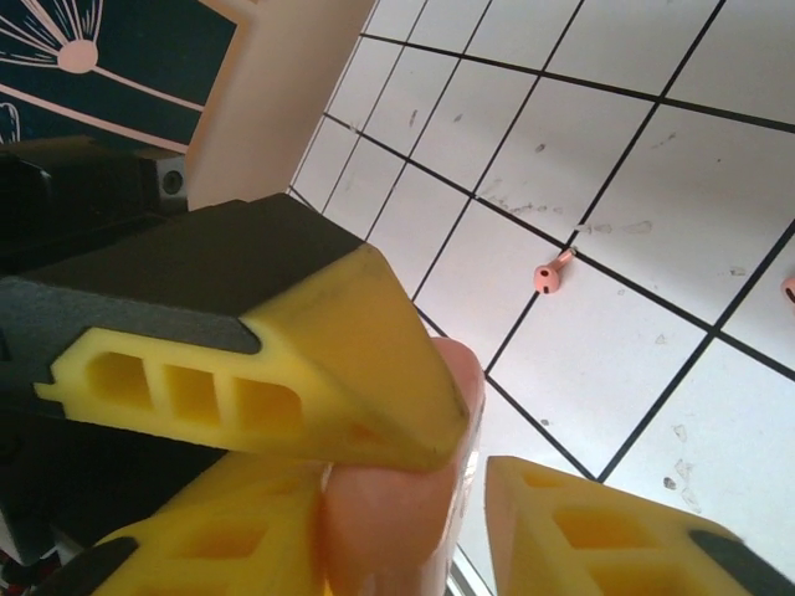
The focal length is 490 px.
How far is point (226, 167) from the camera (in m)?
0.655
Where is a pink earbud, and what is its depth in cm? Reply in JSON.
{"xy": [548, 273], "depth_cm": 30.4}
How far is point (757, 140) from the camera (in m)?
0.243
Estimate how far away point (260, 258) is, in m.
0.075
